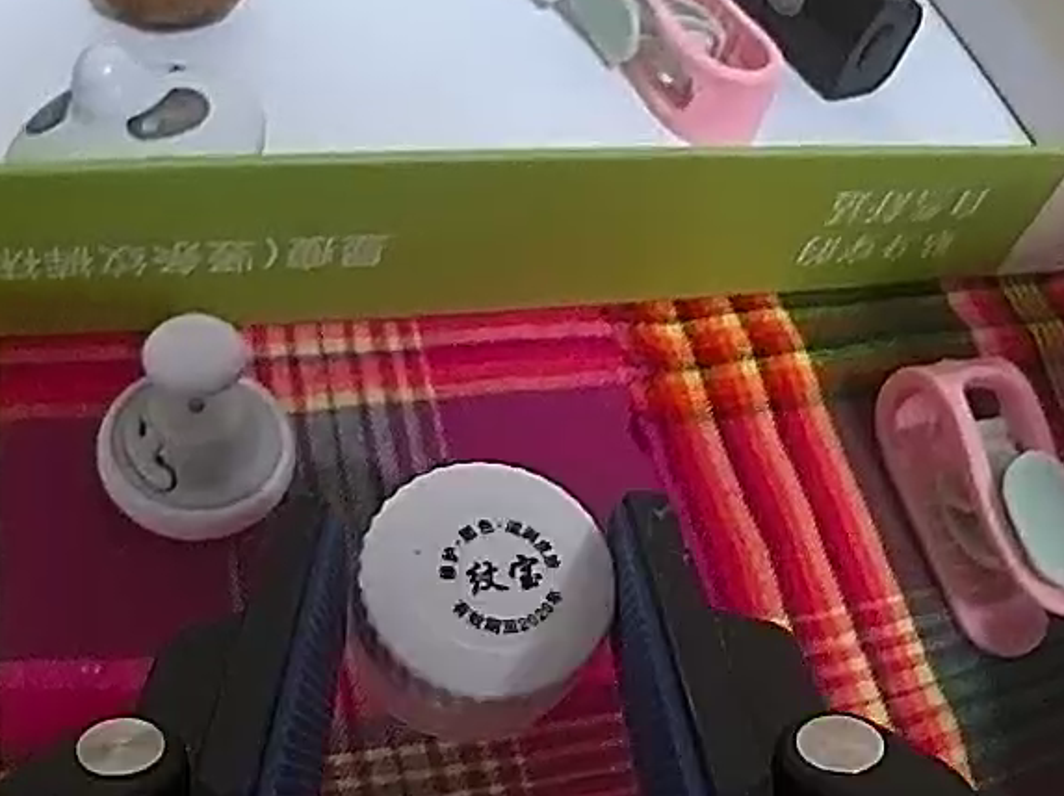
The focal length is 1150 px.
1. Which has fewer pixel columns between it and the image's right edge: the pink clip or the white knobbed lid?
The pink clip
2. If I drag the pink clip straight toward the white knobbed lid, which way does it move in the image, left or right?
Left
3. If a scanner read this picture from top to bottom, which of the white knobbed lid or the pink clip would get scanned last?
The white knobbed lid
